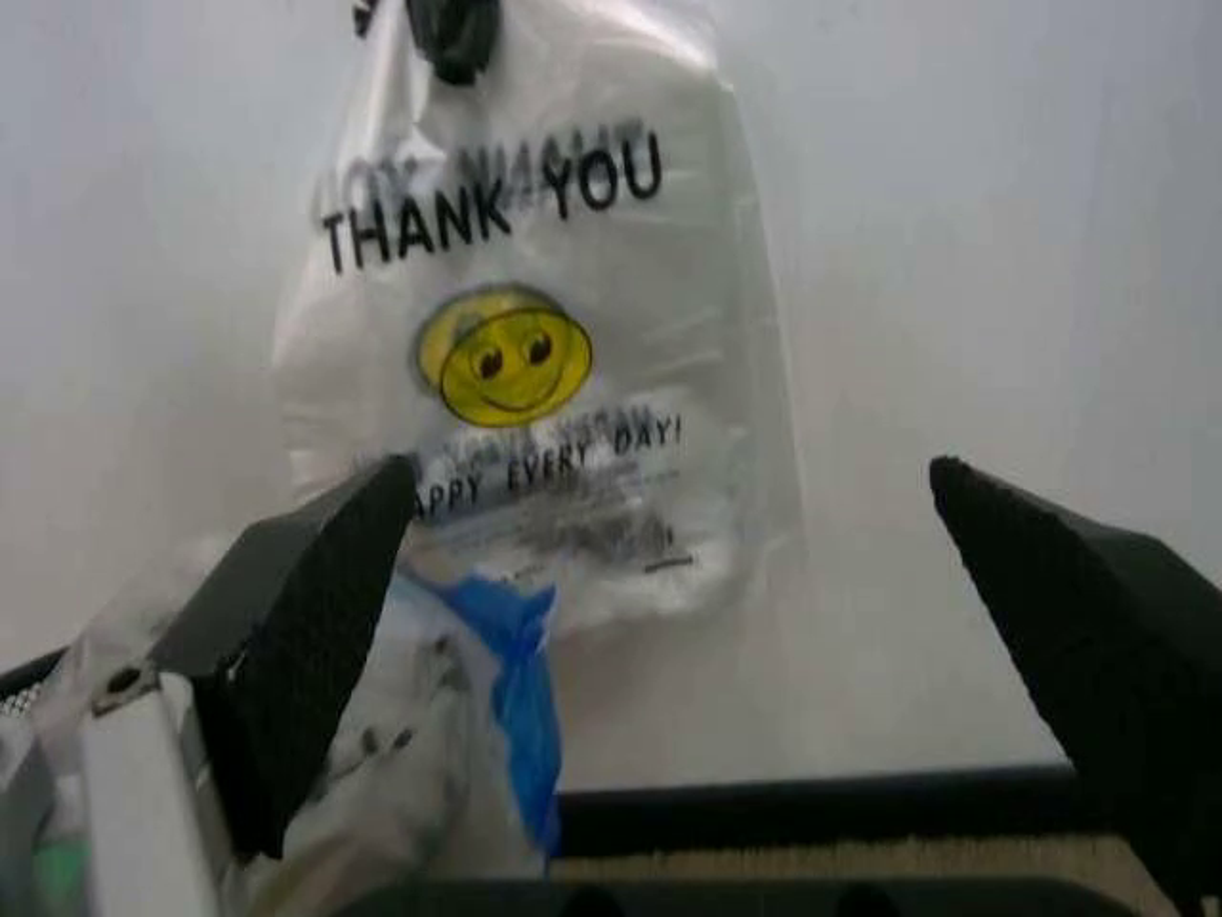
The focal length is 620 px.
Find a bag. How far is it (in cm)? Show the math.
Position in the image: (527, 310)
Edge pixels: (279, 315), (772, 315)
Apparent span = 772 − 279 = 493 px
Actual span ≈ 33.8 cm
Distance from the camera = focal length × actual span / apparent span = 620 × 33.8 / 493 = 42.5 cm
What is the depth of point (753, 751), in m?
0.51
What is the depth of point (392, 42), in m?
0.39
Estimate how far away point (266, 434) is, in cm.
49.9
